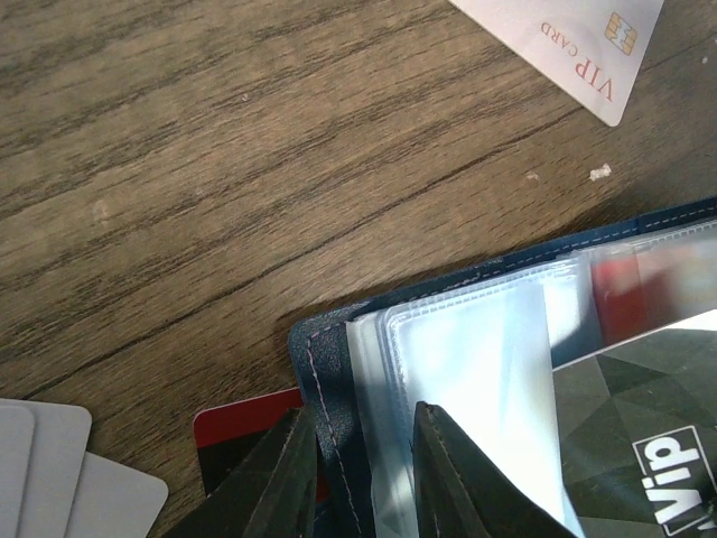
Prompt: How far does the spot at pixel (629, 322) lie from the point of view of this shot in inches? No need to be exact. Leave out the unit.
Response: 5

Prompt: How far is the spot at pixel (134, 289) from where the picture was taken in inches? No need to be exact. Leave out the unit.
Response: 3

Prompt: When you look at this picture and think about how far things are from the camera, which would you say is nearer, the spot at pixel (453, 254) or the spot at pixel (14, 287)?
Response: spot at pixel (14, 287)

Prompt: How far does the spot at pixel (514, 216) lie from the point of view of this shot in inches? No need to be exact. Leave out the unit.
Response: 5

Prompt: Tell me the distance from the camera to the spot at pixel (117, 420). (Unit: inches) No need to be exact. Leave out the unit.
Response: 3

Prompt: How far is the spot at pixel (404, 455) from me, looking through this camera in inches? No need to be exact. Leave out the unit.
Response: 4

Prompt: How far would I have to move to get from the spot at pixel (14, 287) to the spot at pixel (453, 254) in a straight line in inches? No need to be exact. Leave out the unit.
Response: 4

